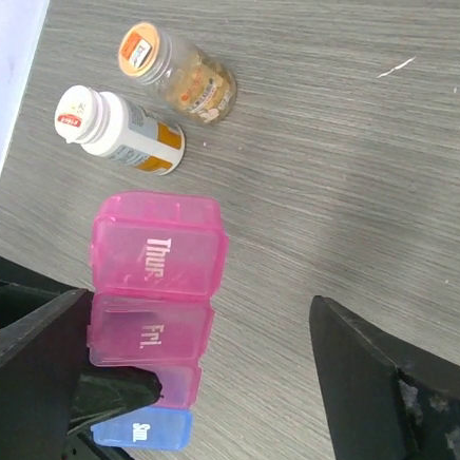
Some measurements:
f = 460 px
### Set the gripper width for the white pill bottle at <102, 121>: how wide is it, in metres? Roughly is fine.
The white pill bottle at <102, 121>: about 0.05m.

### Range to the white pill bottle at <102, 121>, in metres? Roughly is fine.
Estimated at 0.33m.

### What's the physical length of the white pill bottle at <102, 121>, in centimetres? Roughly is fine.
That's around 11cm.

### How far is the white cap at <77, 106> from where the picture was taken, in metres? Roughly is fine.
It's about 0.33m away.

